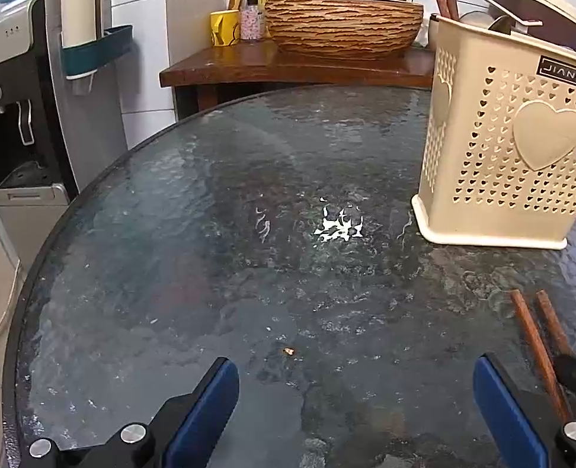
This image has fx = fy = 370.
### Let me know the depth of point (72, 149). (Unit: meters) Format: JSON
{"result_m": 0.697}

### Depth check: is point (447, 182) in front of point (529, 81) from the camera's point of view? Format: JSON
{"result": false}

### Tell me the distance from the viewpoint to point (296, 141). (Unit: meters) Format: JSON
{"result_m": 0.392}

